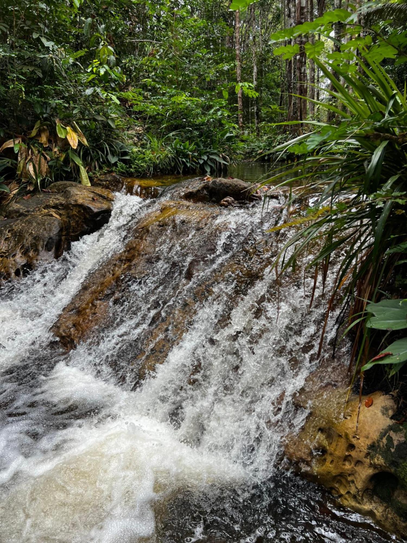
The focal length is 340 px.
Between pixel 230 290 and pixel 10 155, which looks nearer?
pixel 230 290

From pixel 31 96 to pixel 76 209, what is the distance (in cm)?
223

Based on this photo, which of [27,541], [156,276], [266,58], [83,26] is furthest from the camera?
[266,58]

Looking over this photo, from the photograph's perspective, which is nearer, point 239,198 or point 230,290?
point 230,290

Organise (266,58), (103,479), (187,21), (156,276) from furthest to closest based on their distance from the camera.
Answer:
(266,58), (187,21), (156,276), (103,479)

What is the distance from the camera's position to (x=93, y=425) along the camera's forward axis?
8.47ft

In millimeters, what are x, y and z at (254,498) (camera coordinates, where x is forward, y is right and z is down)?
(1947, 299, 1318)

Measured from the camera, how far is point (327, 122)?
203 cm

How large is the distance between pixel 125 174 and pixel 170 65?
11.1ft

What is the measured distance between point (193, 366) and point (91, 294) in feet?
6.18

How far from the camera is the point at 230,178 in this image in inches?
221

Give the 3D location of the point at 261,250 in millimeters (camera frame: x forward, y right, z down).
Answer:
(3604, 626, -226)

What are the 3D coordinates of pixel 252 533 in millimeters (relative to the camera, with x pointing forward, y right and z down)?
(1754, 258, 1373)

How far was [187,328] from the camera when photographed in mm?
3203

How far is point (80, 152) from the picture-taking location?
20.4 feet

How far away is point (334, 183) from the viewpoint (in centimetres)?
163

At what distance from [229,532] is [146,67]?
8944 millimetres

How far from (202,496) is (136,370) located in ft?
4.34

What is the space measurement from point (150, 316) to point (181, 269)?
2.17 ft

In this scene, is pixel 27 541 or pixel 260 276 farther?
pixel 260 276

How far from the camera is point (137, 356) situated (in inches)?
126

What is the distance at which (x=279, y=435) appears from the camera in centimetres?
218

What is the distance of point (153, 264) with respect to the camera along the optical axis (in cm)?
411
